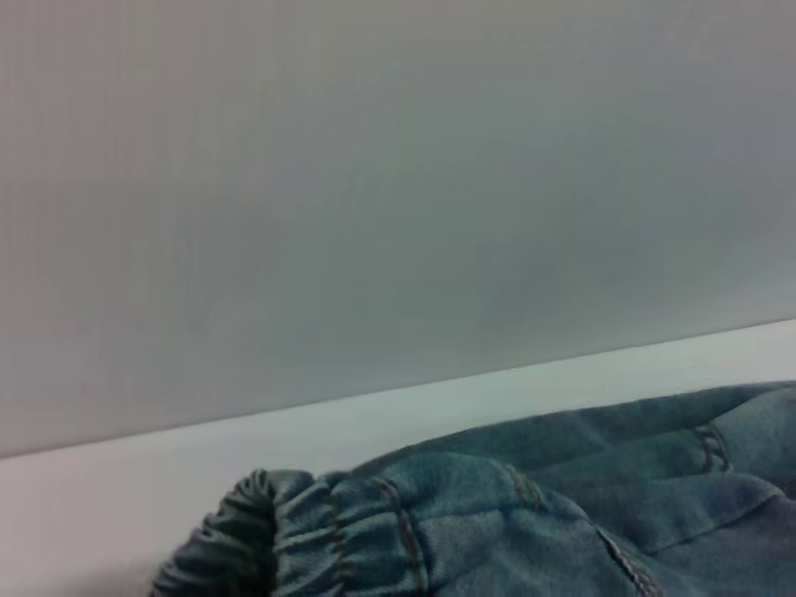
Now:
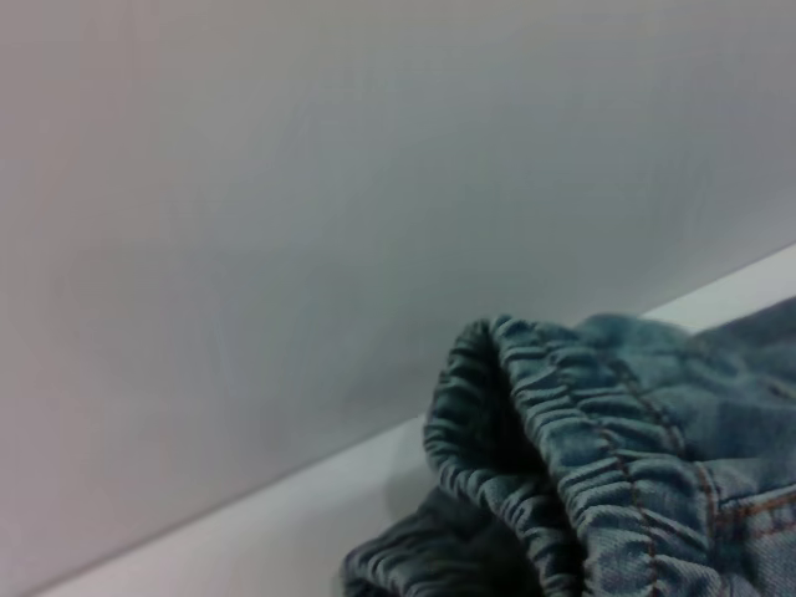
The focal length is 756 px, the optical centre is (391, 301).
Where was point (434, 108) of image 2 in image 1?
[352, 43]
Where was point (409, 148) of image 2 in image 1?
[313, 81]
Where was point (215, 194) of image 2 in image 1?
[56, 53]
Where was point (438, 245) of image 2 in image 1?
[321, 209]
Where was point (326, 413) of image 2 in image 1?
[146, 367]
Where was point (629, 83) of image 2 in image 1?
[570, 94]
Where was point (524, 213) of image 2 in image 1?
[425, 203]
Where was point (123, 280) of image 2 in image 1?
out of view
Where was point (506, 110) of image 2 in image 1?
[433, 75]
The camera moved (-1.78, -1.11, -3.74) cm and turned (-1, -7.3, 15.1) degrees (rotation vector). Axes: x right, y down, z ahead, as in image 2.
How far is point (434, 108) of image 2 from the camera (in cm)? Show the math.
Match in image 1: (352, 43)
Lens distortion: small
Corrected for the turn = (352, 43) rotated by (1, 7.3, -15.1) degrees = (380, 36)
Disparity in y = 36 - 108 = -72 px
Pixels from centre = 36 - 301 = -265 px
Depth = (focal length * move down - pixels from centre * move ahead) / disparity = (756 * (-1.11) - (-265) * (-3.74)) / (-72) = (-839.16 - 991.1) / (-72) = -1830.26 / (-72) = 25.4 cm
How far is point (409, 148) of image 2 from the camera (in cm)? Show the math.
Match in image 1: (313, 81)
Lens distortion: small
Corrected for the turn = (313, 81) rotated by (1, 7.3, -15.1) degrees = (352, 84)
Disparity in y = 84 - 148 = -64 px
Pixels from centre = 84 - 301 = -217 px
Depth = (focal length * move down - pixels from centre * move ahead) / disparity = (756 * (-1.11) - (-217) * (-3.74)) / (-64) = (-839.16 - 811.58) / (-64) = -1650.74 / (-64) = 25.8 cm
